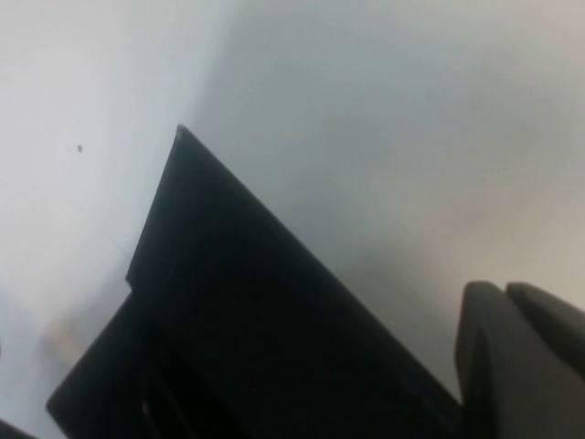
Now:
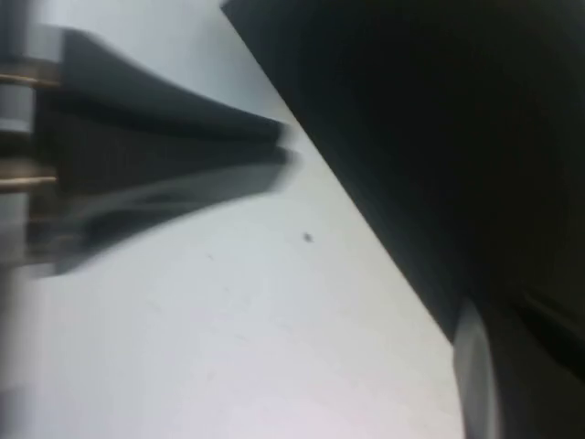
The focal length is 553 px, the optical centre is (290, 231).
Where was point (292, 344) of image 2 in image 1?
out of view
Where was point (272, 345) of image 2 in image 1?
out of view
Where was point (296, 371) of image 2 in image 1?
out of view
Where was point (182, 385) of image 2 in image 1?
out of view
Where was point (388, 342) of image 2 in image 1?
out of view
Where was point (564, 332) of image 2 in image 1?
on the gripper
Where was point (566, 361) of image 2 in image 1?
on the gripper
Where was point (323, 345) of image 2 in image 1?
out of view
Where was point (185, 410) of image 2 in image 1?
out of view
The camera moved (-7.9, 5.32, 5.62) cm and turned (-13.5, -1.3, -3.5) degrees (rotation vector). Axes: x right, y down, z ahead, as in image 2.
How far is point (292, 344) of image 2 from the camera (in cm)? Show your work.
Match in image 1: out of view, so can't triangulate
Estimated depth ≈ 22.6 cm
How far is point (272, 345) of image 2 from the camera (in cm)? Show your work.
Match in image 1: out of view, so can't triangulate
Estimated depth ≈ 23.2 cm
